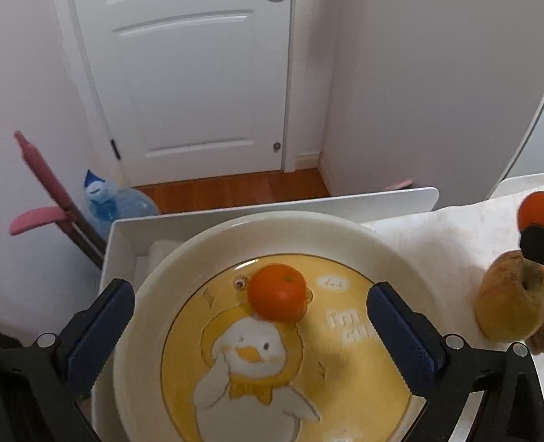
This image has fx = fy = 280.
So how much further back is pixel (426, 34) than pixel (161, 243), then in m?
0.250 meters
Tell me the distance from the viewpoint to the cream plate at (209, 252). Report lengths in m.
0.172 meters
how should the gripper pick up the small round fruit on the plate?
close the fingers gently around its sides so it doesn't get squashed or roll away.
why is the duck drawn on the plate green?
it isn't green, the duck is white with an orange beak.
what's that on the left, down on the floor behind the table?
it looks like a clear bluish plastic bottle with a blue cap.
